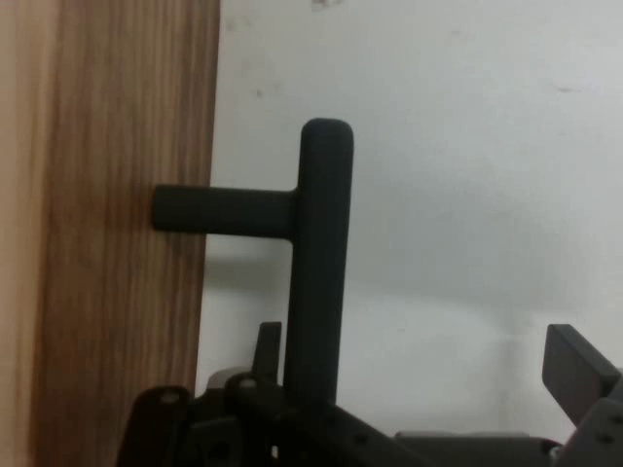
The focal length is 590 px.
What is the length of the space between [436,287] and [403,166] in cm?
4.9

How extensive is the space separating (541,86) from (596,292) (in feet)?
0.266

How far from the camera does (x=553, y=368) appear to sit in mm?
171

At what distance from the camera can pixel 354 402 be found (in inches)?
9.23

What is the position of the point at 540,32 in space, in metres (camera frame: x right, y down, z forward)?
(0.088, -0.077, 0.228)

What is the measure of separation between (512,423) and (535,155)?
0.103m

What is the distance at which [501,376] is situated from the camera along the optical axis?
22.7 cm

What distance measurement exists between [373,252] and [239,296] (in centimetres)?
5.7

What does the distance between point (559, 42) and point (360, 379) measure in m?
0.151

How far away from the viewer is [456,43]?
232mm

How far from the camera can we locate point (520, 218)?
22.7 centimetres

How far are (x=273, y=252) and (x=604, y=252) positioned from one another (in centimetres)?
12.7

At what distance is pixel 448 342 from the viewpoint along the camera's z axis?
0.230 meters

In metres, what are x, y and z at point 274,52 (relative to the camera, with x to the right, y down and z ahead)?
(-0.016, -0.074, 0.242)

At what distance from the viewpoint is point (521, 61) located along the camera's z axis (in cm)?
22.8

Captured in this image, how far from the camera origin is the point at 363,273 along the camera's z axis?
23.5cm

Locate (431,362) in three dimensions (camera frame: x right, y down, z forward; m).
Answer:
(0.047, 0.051, 0.231)

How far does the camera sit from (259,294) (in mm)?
240
